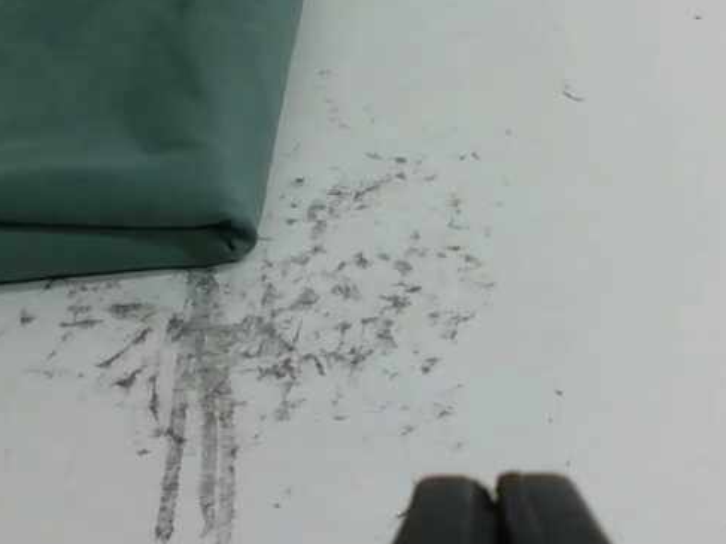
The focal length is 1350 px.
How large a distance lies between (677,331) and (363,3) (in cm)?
23.8

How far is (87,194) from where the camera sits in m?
0.393

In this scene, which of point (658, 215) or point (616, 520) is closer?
point (616, 520)

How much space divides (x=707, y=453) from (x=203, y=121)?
0.614 ft

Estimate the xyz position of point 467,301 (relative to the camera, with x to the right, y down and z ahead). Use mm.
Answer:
(29, 8, 369)

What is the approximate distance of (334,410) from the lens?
0.341 m

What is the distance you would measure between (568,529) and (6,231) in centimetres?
32.0

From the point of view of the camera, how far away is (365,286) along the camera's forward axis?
1.247 ft

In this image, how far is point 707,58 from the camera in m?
0.461

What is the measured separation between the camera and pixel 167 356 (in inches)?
14.47

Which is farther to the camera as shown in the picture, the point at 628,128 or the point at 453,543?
the point at 628,128

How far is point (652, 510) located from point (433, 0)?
28.1 centimetres

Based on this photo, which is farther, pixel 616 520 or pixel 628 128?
pixel 628 128

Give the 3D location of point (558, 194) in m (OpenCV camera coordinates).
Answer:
(0.059, -0.023, 0.406)

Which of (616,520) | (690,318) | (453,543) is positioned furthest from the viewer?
(690,318)

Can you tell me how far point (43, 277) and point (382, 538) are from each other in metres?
0.152

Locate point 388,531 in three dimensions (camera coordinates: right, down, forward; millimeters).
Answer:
(6, 58, 305)

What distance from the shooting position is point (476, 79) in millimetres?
472

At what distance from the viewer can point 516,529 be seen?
0.102 m

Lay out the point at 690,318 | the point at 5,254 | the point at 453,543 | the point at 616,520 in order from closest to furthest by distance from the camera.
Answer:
the point at 453,543 → the point at 616,520 → the point at 690,318 → the point at 5,254

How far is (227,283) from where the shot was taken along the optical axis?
15.39 inches

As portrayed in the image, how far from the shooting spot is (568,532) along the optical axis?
0.102m
